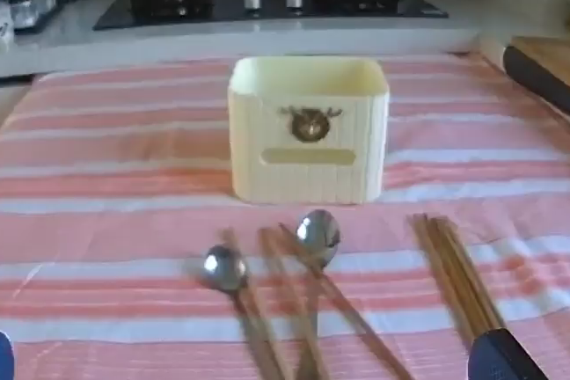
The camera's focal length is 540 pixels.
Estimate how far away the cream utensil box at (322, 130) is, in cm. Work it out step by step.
Physical size ≈ 15.7 cm
Edge pixels: (230, 130), (386, 130)
Size in the image = 386 - 230 = 156 px
Depth = focal length × physical size / size in the image = 540 × 15.7 / 156 = 54.3 cm
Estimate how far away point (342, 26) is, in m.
1.004
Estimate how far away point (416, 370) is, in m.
0.371
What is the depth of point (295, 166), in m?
0.555
